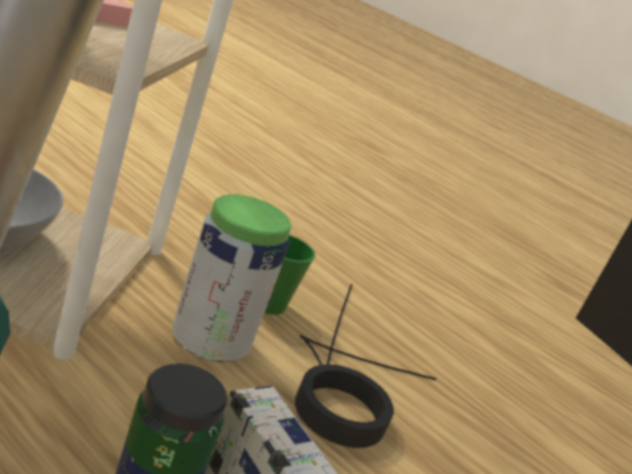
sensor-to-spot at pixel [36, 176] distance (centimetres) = 83.8
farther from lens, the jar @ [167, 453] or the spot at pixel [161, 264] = spot at pixel [161, 264]
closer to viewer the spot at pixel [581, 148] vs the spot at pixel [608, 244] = spot at pixel [608, 244]
